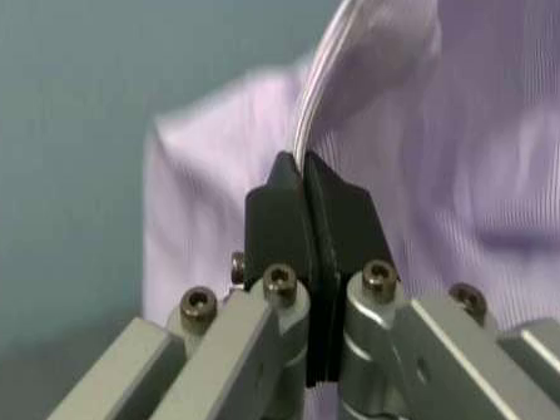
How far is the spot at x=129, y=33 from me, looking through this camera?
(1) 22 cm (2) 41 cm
(2) 41 cm
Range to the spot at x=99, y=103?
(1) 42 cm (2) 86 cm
(1) 42 cm
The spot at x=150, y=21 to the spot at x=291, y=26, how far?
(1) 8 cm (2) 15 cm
(2) 15 cm
